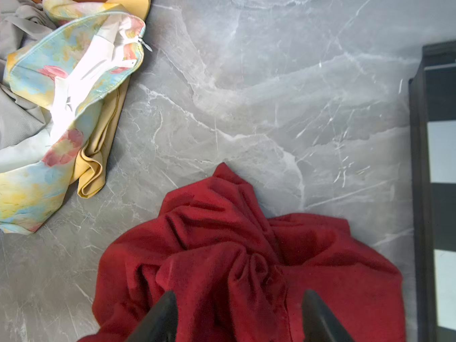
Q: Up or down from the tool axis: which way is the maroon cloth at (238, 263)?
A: down
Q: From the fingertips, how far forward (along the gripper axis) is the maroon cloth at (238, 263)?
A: 1.5 in
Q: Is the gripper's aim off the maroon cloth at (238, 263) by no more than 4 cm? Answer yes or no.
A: yes
